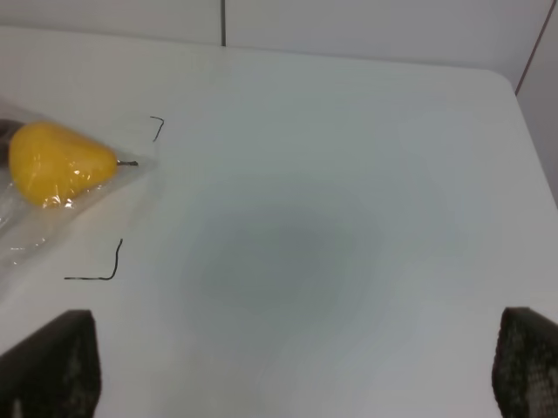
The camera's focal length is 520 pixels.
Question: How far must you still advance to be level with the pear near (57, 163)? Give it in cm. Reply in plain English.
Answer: Along the tool axis, the pear near (57, 163) sits beyond the tool tip by 37.5 centimetres.

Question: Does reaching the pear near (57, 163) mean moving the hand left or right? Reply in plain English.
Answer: The side of the gripper that the pear near (57, 163) is on is the left.

